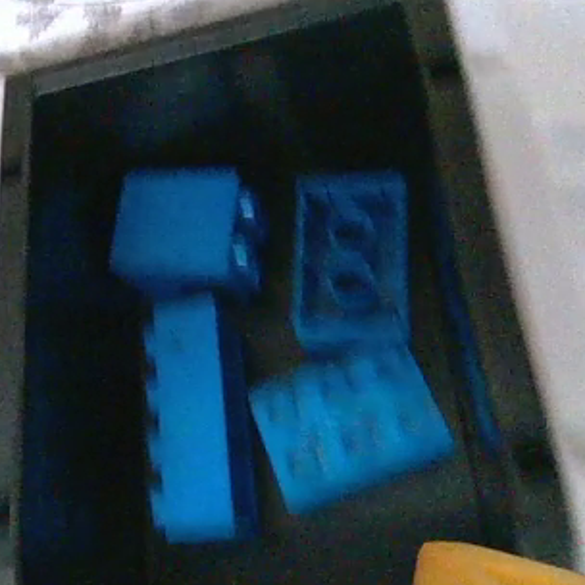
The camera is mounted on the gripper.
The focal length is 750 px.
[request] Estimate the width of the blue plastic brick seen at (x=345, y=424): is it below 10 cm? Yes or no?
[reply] yes
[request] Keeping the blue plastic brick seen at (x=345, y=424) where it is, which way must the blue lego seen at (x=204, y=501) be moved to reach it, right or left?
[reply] right
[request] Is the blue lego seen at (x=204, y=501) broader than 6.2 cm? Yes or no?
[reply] no
